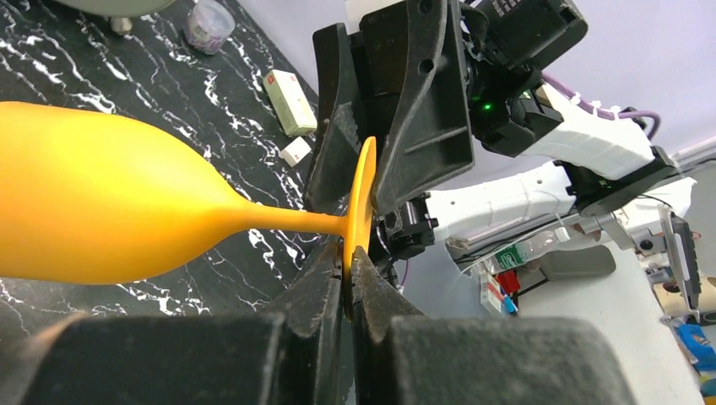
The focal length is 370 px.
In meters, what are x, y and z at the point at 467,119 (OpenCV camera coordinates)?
(0.066, -0.049, 0.207)

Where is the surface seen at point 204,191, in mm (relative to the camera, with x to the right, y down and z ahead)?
(-54, -6, 134)

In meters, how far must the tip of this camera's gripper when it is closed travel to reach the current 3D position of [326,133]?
0.086

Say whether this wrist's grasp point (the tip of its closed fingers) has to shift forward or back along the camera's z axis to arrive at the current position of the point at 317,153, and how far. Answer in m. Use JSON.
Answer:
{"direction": "forward", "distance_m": 0.058}

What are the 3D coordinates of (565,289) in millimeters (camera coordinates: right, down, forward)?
(1639, 642, 2772)

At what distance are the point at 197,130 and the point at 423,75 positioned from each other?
1.276 feet

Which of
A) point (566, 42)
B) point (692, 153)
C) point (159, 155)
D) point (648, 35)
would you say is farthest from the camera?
point (692, 153)

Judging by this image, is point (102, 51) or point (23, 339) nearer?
point (23, 339)

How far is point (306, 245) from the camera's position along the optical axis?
544 mm

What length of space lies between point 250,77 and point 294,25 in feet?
0.643

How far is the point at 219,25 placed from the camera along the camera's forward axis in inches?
21.25

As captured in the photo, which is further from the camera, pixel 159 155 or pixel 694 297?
pixel 694 297

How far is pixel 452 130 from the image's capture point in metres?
0.207

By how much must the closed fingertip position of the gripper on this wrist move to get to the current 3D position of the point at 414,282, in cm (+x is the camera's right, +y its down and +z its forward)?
(12.6, 13.0, 55.9)

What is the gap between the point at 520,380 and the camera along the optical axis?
0.096 ft

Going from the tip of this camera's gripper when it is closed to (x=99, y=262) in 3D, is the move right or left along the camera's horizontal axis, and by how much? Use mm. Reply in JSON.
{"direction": "left", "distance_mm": 89}

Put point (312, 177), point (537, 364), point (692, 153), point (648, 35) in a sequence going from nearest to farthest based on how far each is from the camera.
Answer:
point (537, 364), point (312, 177), point (648, 35), point (692, 153)

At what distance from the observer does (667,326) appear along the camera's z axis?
7.272ft

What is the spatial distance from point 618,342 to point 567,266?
2.003 ft

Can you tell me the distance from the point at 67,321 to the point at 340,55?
30.9 cm

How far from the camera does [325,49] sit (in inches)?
9.10

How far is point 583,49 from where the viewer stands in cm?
61.3

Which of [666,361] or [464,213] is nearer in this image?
[464,213]

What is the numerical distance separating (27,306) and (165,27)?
0.416 metres

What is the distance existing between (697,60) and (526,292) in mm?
2709

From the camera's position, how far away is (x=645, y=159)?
416 mm

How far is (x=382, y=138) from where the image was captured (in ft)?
0.802
